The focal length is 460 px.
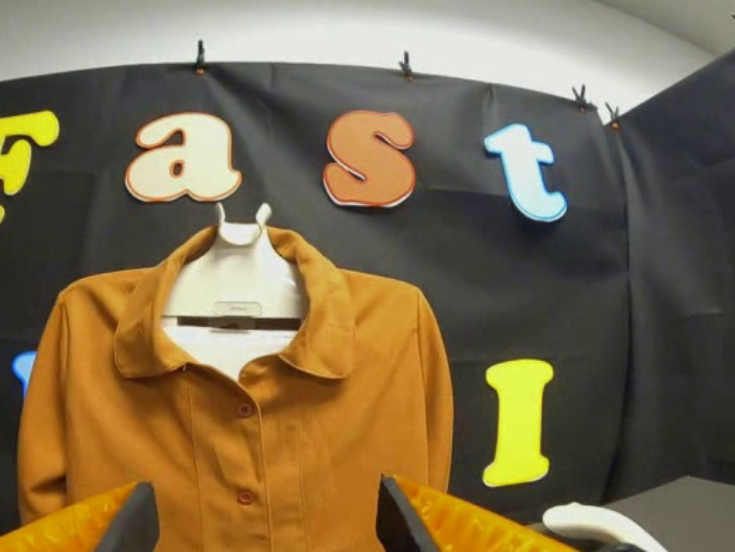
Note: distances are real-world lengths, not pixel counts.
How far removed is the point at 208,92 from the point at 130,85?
21.7cm

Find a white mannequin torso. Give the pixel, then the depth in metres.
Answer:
(236, 293), 0.455 metres

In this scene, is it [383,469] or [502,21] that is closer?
[383,469]

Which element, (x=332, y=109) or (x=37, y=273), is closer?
(x=37, y=273)

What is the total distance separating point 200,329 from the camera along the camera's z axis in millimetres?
426

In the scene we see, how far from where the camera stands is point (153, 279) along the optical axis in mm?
430

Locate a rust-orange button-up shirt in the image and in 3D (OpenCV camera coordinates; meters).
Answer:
(238,469), at (-0.112, 0.204, 0.378)

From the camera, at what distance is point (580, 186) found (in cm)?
123.0

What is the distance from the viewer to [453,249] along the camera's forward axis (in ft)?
3.459

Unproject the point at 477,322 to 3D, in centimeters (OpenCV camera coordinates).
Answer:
(25.0, 11.5, 102.2)

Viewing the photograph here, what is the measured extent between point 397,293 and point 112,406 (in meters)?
0.323

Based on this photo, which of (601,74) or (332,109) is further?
(601,74)

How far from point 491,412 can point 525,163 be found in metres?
0.737

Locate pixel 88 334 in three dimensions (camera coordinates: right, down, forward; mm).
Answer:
(-280, 68, 404)

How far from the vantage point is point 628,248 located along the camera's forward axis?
122.2 cm

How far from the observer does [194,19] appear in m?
1.263

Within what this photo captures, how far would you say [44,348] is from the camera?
1.313ft

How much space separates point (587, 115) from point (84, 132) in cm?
152.1

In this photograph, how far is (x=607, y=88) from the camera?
61.78 inches
